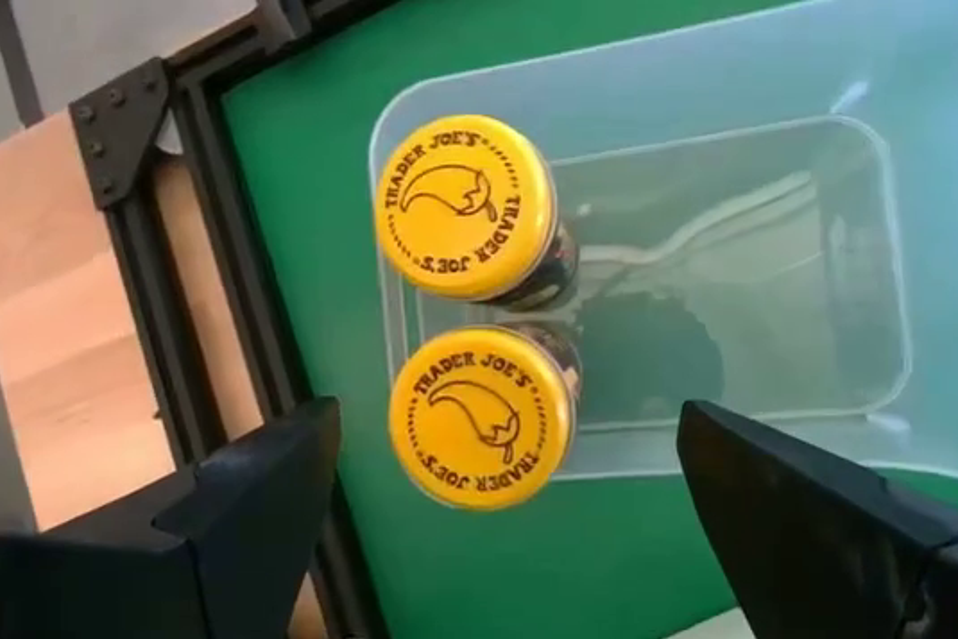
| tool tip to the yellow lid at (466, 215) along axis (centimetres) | 5.8 |
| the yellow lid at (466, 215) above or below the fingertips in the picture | above |
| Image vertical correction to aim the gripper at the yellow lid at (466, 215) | up |
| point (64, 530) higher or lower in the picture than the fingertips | lower |
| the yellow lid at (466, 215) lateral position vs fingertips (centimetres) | left 0.4 |
